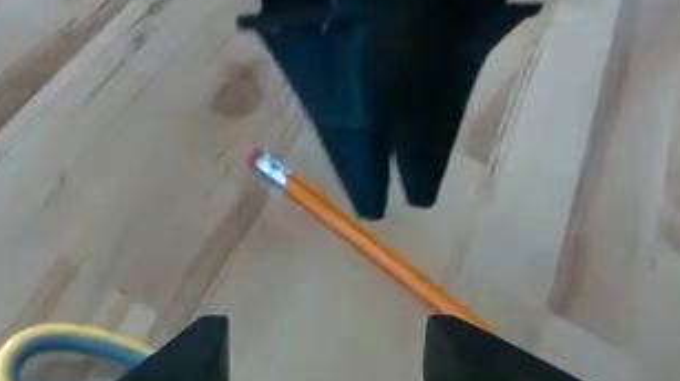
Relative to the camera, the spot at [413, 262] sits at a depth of 30.0 cm.
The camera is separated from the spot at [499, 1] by 22.0 cm.
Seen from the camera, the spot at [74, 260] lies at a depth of 25.2 cm.
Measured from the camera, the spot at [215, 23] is 33.7 cm away.
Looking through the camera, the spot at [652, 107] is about 41.8 cm away.
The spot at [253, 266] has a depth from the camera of 27.5 cm.
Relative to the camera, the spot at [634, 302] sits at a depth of 33.0 cm.
